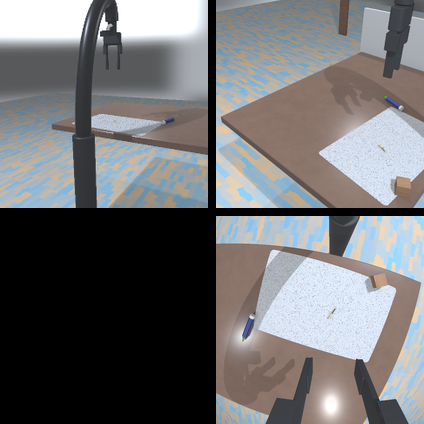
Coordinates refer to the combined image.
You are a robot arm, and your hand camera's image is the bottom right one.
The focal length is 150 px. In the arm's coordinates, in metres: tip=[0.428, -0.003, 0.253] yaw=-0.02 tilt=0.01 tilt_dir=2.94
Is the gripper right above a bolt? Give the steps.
Bolt: pixel (331, 314)
Where the gripper would land: (331, 317)
Gap right in the picture ≈ 0.000 m
Gap up in the picture ≈ 0.013 m
Picture right, in the arm's axes = (cos(yaw), sin(yaw)) = (cos(-0.02), sin(-0.02)) = (1.000, -0.020)
Picture up, in the arm's axes = (-sin(yaw), cos(yaw)) = (0.020, 1.000)
Move = gap right × picture right + gap up × picture up = 0.000 × (1.000, -0.020) + 0.013 × (0.020, 1.000) = (0.000, 0.013) m
New position = tip + move = (0.428, -0.003) + (0.000, 0.013) = (0.428, 0.010) m
Distance to move = √(0.000² + 0.013²) = 0.013 m
Lined up (within 0.02 m)? 0.013 < 0.02, so yes
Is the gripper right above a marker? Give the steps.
Marker: pixel (248, 326)
Where the gripper would land: (331, 317)
Gap right in the picture ≈ -0.264 m
Gap up in the picture ≈ -0.035 m
Picture right, in the arm's axes = (cos(yaw), sin(yaw)) = (cos(-0.02), sin(-0.02)) = (1.000, -0.020)
Picture up, in the arm's axes = (-sin(yaw), cos(yaw)) = (0.020, 1.000)
Move = gap right × picture right + gap up × picture up = -0.264 × (1.000, -0.020) + (-0.035) × (0.020, 1.000) = (-0.265, -0.030) m
New position = tip + move = (0.428, -0.003) + (-0.265, -0.030) = (0.163, -0.033) m
Distance to move = √((-0.265)² + (-0.030)²) = 0.267 m
Lined up (within 0.02 m)? 0.267 ≥ 0.02, so no
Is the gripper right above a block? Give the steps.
Block: pixel (379, 280)
Where the gripper would land: (331, 317)
Gap right in the picture ≈ 0.125 m
Gap up in the picture ≈ 0.116 m
Picture right, in the arm's axes = (cos(yaw), sin(yaw)) = (cos(-0.02), sin(-0.02)) = (1.000, -0.020)
Picture up, in the arm's axes = (-sin(yaw), cos(yaw)) = (0.020, 1.000)
Move = gap right × picture right + gap up × picture up = 0.125 × (1.000, -0.020) + 0.116 × (0.020, 1.000) = (0.127, 0.114) m
New position = tip + move = (0.428, -0.003) + (0.127, 0.114) = (0.555, 0.111) m
Distance to move = √(0.127² + 0.114²) = 0.171 m
Lined up (within 0.02 m)? 0.171 ≥ 0.02, so no
